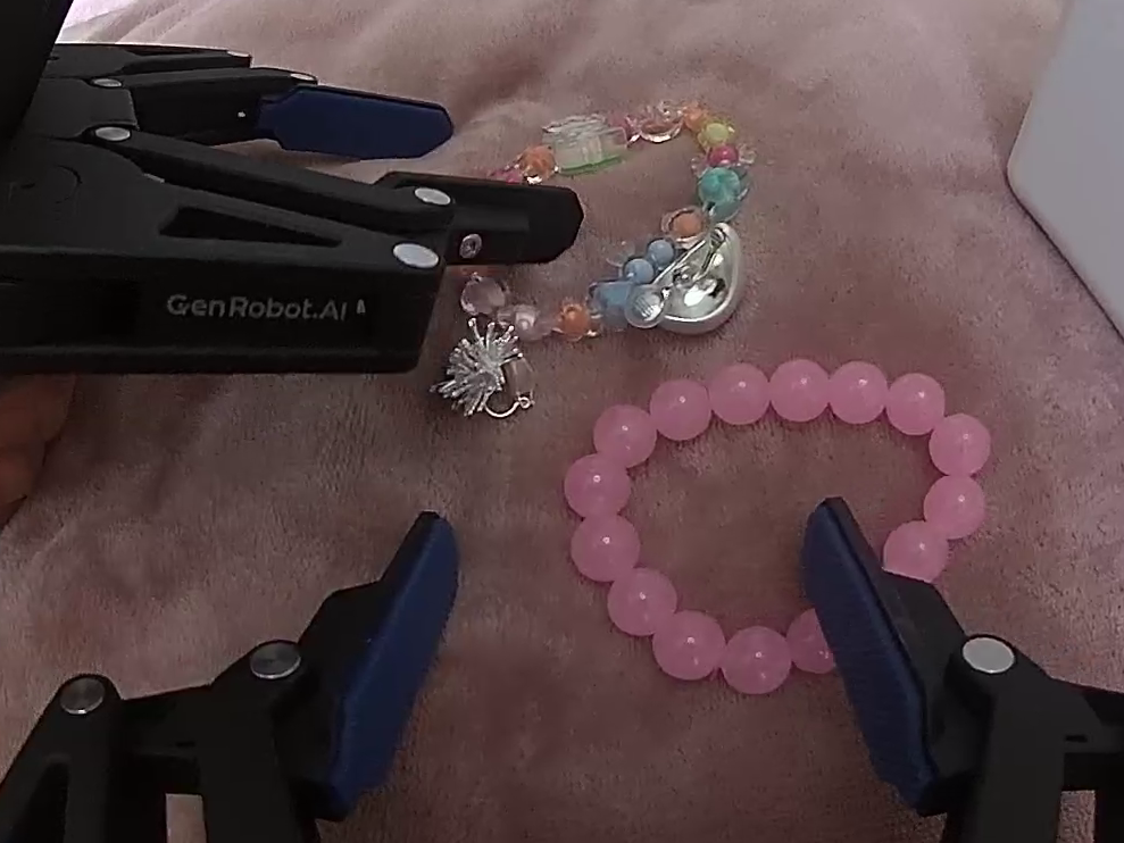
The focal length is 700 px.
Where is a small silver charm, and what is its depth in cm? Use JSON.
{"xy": [484, 377], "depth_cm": 13.8}
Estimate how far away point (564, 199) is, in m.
0.150
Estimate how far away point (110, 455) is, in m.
0.124
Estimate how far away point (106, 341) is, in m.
0.073
